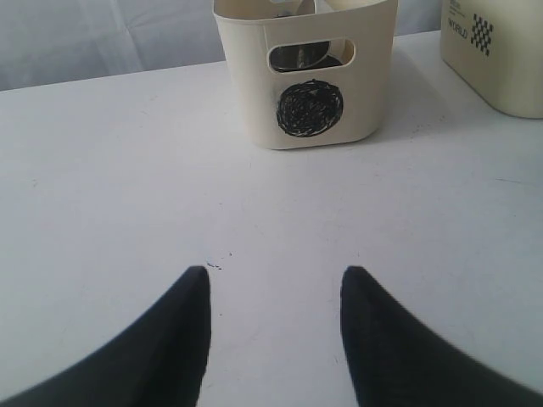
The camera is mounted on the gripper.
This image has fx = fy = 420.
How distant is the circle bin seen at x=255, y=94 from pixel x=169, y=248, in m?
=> 0.155 m
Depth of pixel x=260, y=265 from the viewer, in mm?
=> 314 mm
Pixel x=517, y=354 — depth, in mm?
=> 239 mm
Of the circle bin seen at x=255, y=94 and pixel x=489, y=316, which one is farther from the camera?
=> the circle bin seen at x=255, y=94
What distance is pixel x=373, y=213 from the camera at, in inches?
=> 13.7 in
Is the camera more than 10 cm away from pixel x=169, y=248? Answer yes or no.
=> yes
